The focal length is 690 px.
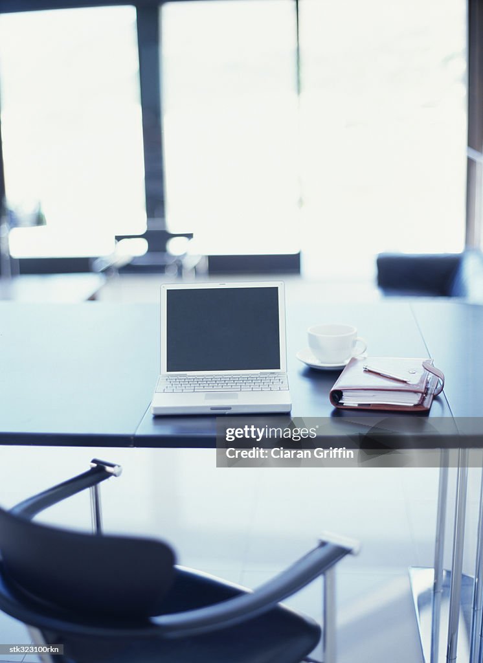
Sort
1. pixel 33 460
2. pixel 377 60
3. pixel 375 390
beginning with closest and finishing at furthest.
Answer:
pixel 375 390
pixel 33 460
pixel 377 60

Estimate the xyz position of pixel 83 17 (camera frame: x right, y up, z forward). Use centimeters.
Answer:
(-143, 284, 623)

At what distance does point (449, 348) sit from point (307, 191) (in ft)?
15.4

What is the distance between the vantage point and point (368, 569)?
6.59ft

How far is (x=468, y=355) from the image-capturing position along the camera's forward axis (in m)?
1.69

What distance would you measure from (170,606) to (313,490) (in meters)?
1.34

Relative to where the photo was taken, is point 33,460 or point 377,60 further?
point 377,60

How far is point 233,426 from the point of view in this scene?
4.31 feet

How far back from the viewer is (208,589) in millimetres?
1233

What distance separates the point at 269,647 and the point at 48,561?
0.43 meters

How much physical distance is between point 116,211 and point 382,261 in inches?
131

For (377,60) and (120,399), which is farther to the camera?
(377,60)

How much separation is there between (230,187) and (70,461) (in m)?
4.07

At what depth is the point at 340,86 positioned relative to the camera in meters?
6.04

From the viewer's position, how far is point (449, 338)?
1.83 meters

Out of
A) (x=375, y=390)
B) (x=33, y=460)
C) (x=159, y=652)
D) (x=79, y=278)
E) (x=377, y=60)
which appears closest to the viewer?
(x=159, y=652)

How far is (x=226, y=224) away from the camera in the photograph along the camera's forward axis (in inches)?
253

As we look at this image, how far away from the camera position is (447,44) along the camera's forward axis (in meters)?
5.76

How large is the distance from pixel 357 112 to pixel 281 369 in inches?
199

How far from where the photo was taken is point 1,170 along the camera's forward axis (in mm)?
6605

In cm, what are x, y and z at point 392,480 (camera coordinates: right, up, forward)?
(56, -55, 256)

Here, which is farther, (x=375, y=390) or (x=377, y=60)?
(x=377, y=60)

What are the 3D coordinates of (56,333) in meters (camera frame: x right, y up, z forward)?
(-0.53, 0.00, 1.99)
